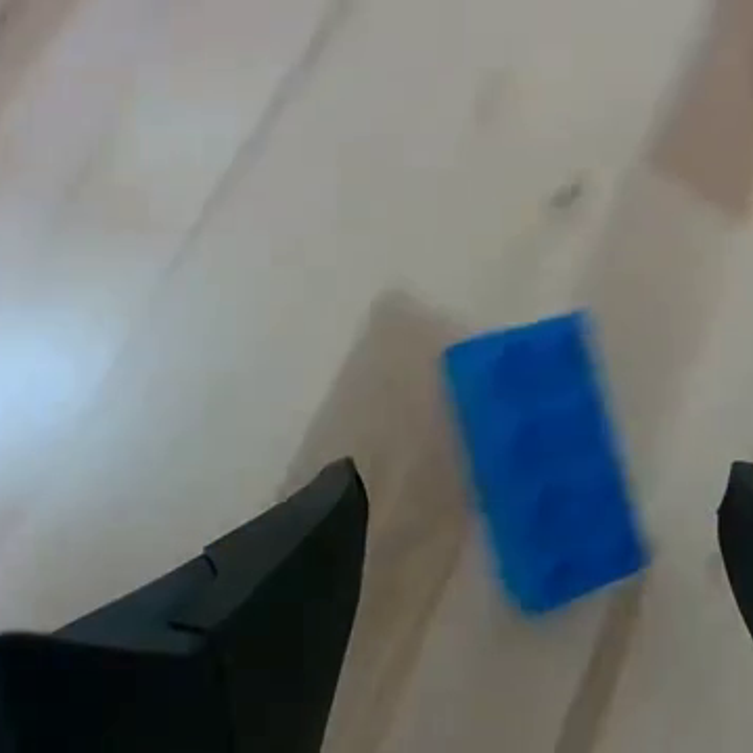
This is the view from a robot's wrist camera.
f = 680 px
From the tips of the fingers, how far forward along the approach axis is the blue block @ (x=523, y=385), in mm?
49

